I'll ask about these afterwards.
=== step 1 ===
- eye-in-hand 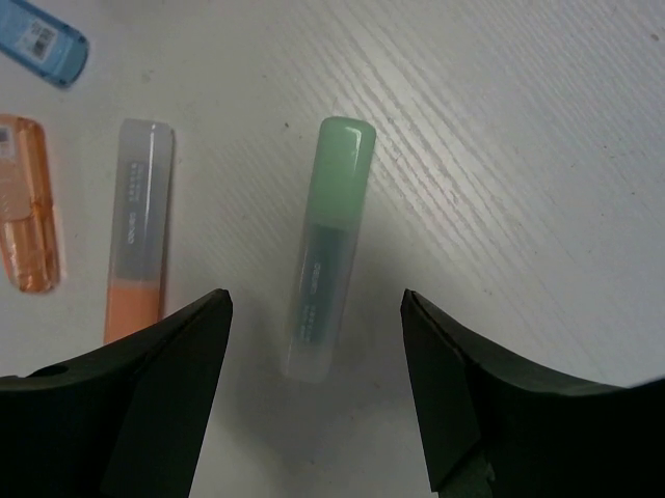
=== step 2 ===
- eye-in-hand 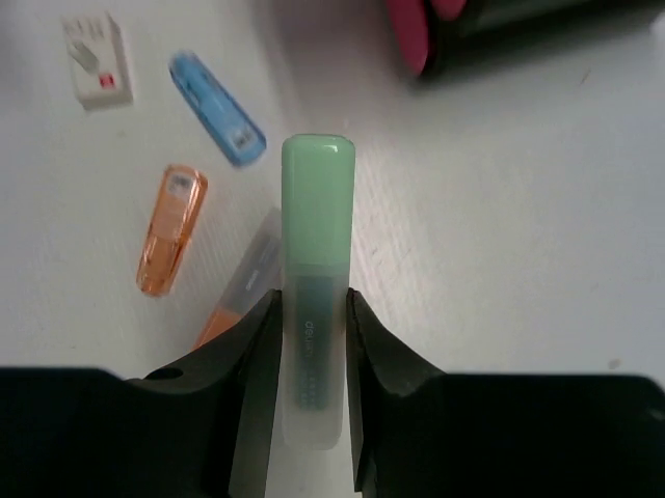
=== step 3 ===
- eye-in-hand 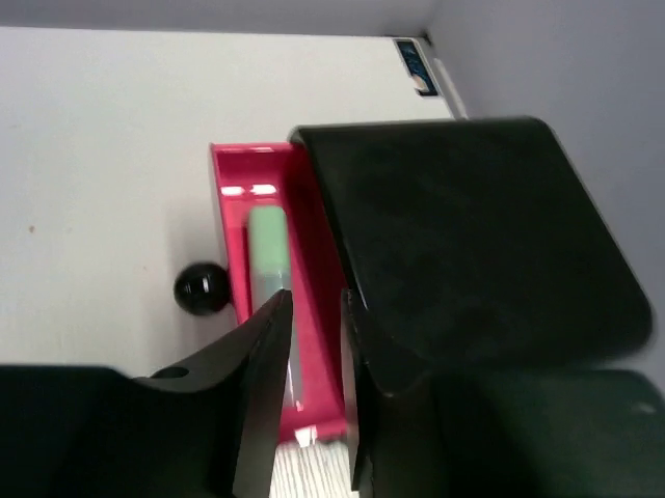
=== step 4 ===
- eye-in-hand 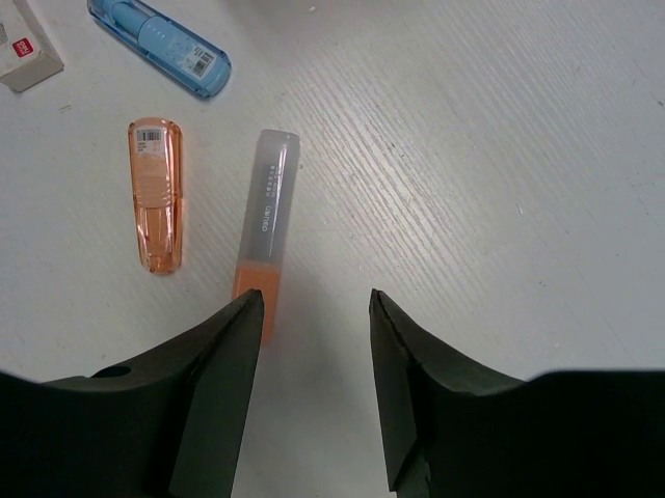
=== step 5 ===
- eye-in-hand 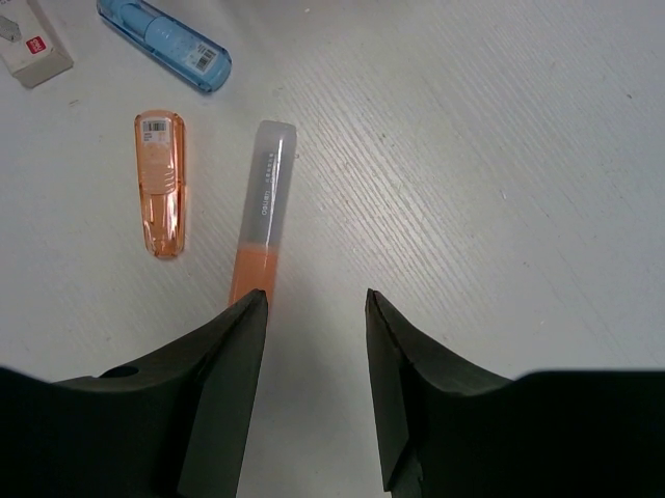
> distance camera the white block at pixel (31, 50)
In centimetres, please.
About 22.9cm.
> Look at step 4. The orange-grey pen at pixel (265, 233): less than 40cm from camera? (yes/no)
Yes.
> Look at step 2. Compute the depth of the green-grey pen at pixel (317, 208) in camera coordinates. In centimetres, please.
About 13.1cm.
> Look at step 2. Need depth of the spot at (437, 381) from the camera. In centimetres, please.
About 3.8cm.
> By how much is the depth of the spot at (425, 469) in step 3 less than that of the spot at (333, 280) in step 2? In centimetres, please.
9.8cm.
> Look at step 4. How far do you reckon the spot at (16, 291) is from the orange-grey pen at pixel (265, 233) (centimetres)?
About 15.3cm.
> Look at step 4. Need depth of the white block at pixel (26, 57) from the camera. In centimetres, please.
About 21.5cm.
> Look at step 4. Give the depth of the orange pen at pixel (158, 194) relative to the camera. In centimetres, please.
About 22.1cm.
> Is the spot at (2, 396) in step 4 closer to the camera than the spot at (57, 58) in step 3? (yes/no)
Yes.
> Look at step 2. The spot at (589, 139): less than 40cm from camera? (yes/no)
Yes.
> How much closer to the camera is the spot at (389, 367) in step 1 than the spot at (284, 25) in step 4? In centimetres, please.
3.6cm.
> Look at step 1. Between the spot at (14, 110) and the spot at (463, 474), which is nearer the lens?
The spot at (463, 474).
